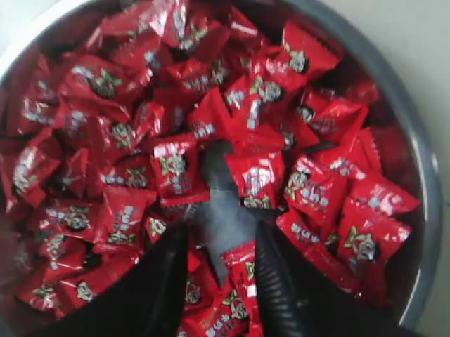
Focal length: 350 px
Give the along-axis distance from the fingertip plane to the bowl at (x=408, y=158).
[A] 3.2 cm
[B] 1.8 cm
A
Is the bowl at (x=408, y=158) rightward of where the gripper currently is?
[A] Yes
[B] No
A
